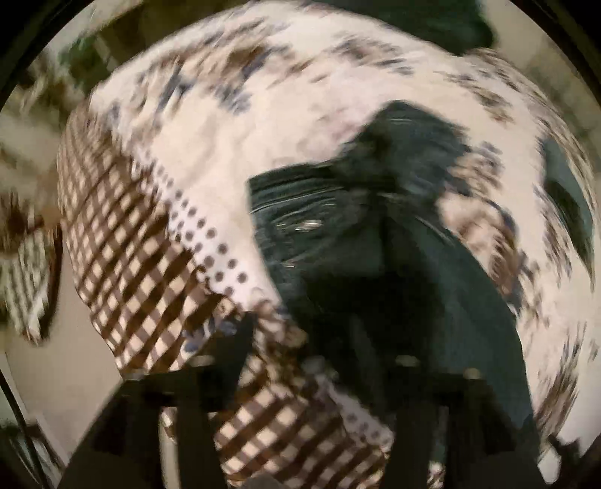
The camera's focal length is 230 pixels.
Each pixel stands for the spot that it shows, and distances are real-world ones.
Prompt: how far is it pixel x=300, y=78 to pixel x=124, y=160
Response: Roughly 0.315 m in a straight line.

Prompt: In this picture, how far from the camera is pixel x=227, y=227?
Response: Estimated at 0.232 m.

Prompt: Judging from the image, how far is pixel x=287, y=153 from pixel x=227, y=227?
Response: The distance is about 0.114 m.

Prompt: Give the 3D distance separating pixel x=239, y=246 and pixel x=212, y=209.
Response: roughly 0.056 m

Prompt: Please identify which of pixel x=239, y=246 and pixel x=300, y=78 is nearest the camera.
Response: Pretty sure it's pixel x=239, y=246.

